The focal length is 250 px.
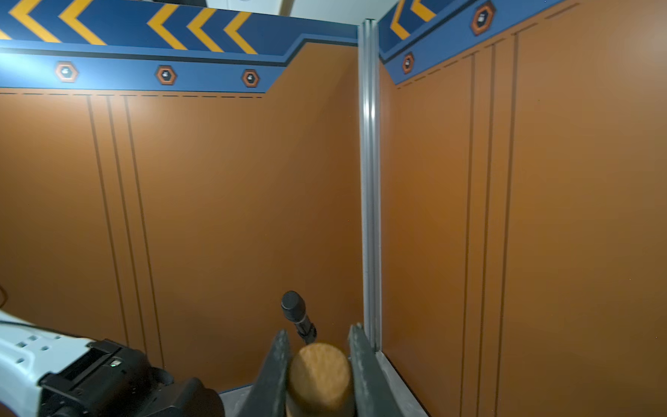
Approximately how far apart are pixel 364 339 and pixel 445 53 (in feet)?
1.82

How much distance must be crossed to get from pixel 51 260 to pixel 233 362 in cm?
51.0

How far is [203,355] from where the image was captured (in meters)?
0.72

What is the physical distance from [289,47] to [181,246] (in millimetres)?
567

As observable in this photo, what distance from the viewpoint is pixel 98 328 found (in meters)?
0.62

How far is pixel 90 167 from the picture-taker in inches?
22.02

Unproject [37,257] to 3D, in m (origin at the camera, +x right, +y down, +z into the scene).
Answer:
(-0.685, 0.104, 0.554)

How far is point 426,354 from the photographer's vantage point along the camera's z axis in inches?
25.20

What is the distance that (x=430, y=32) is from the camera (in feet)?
1.70

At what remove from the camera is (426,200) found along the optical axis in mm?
583

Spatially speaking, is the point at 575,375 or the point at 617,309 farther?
the point at 575,375

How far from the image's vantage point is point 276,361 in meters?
0.08

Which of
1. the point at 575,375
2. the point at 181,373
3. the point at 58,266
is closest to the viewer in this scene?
the point at 575,375

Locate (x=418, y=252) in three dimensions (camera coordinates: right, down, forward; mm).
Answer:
(205, 97, 627)

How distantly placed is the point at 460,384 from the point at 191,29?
0.95 metres

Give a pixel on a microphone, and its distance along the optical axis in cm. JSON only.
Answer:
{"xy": [297, 311], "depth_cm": 48.9}

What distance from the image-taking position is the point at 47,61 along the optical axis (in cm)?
50.2

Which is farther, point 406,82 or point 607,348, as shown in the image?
point 406,82

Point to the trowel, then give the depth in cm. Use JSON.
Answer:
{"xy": [317, 377], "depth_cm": 7.4}
